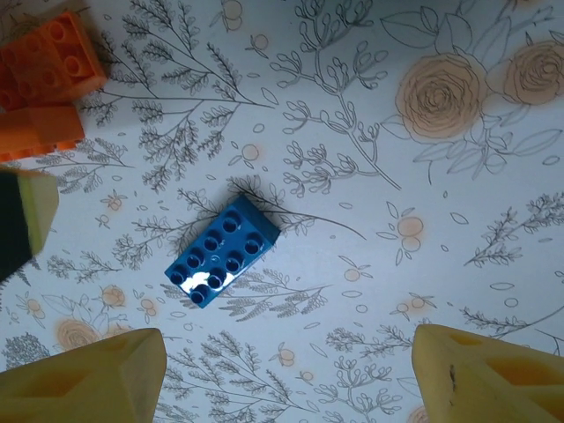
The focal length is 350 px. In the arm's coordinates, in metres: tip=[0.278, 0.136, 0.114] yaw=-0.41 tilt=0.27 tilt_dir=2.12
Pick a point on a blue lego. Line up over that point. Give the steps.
Blue lego: pixel (223, 251)
Where the gripper would land: (326, 223)
Offset right in the image: about -0.054 m
Offset up in the image: about -0.013 m
Image right, in the arm's axes = (cos(yaw), sin(yaw)) = (cos(-0.41), sin(-0.41)) = (0.917, -0.399)
Image up, in the arm's axes = (-sin(yaw), cos(yaw)) = (0.399, 0.917)
Move = offset right * image right + offset up * image up = -0.054 * (0.917, -0.399) + (-0.013) * (0.399, 0.917) = (-0.055, 0.010) m
Goal = tip + move = (0.278, 0.136) + (-0.055, 0.010) = (0.223, 0.146) m
Distance to move = sqrt((-0.055)^2 + 0.010^2) = 0.056 m
Lined up already (within 0.02 m)? 0.056 >= 0.02, so no
